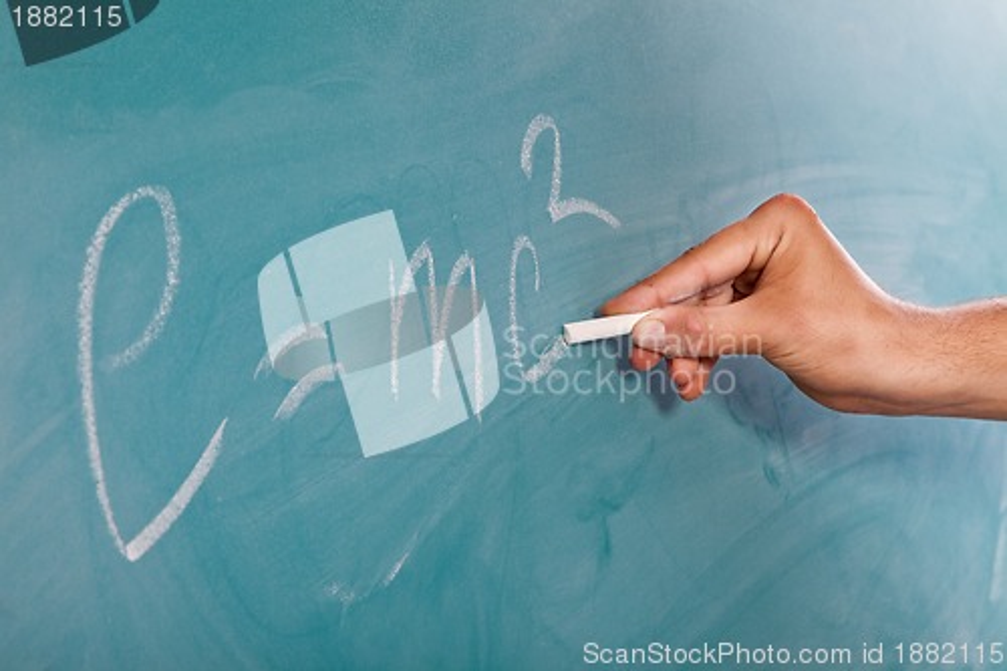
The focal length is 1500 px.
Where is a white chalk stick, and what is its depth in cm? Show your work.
Pixel: (601, 327)
Edge pixels: (564, 335), (651, 311)
Size in pixels = √((651 − 564)² + (335 − 311)²) = 90 px
Actual size ≈ 3.8 cm
Distance from the camera = focal length × actual size ÷ size in pixels = 1500 × 3.8 ÷ 90 = 63.3 cm
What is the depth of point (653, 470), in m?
0.666
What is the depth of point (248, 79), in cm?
59.7
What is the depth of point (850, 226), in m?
0.711
